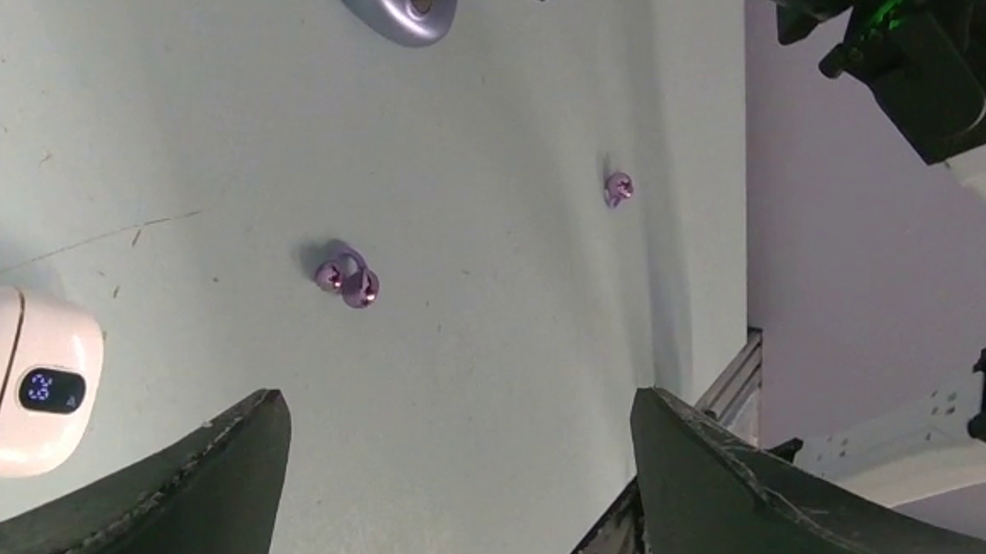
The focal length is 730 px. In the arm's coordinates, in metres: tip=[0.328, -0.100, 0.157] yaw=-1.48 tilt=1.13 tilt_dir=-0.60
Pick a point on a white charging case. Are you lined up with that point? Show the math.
White charging case: at (5, 383)
Spot straight below the gripper: (94, 340)
Gap right in the picture ~ -0.037 m
Gap up in the picture ~ -0.006 m
Picture right, in the arm's axes = (cos(yaw), sin(yaw)) = (cos(-1.48), sin(-1.48)) = (0.091, -0.996)
Picture up, in the arm's axes = (-sin(yaw), cos(yaw)) = (0.996, 0.091)
Move = gap right * picture right + gap up * picture up = -0.037 * (0.091, -0.996) + (-0.006) * (0.996, 0.091) = (-0.009, 0.036) m
Goal = tip + move = (0.328, -0.100) + (-0.009, 0.036) = (0.319, -0.064) m
Distance to move = sqrt((-0.009)**2 + 0.036**2) = 0.037 m
Lined up (within 0.02 m)? 0.037 >= 0.02, so no
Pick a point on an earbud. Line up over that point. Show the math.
Earbud: at (344, 278)
Spot straight below the gripper: (94, 340)
Gap right in the picture ~ 0.109 m
Gap up in the picture ~ 0.015 m
Picture right, in the arm's axes = (cos(yaw), sin(yaw)) = (cos(-1.48), sin(-1.48)) = (0.091, -0.996)
Picture up, in the arm's axes = (-sin(yaw), cos(yaw)) = (0.996, 0.091)
Move = gap right * picture right + gap up * picture up = 0.109 * (0.091, -0.996) + 0.015 * (0.996, 0.091) = (0.025, -0.107) m
Goal = tip + move = (0.328, -0.100) + (0.025, -0.107) = (0.353, -0.207) m
Distance to move = sqrt(0.025**2 + (-0.107)**2) = 0.110 m
Lined up to begin with (within 0.02 m)? 0.110 >= 0.02, so no
